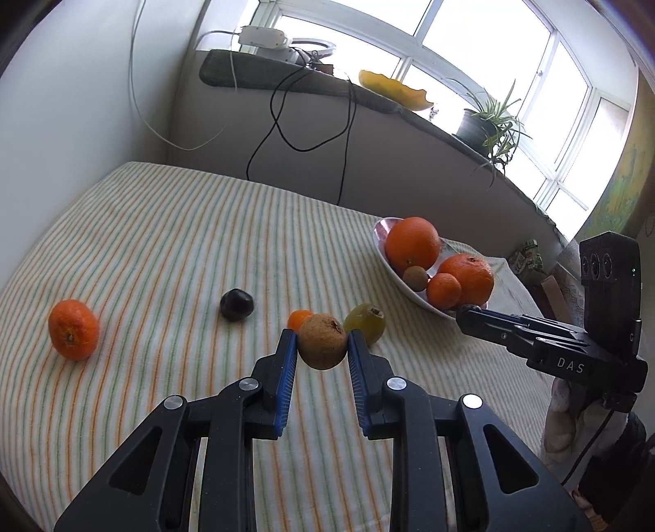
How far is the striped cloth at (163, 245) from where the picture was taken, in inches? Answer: Depth: 7.8 inches.
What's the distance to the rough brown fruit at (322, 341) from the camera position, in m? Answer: About 0.110 metres from the camera.
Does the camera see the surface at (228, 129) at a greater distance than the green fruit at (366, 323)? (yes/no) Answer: Yes
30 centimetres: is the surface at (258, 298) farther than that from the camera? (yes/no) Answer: No
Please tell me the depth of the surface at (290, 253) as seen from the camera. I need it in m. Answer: Roughly 0.252 metres.
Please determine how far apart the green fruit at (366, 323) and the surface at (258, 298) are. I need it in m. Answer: The distance is about 0.088 metres.
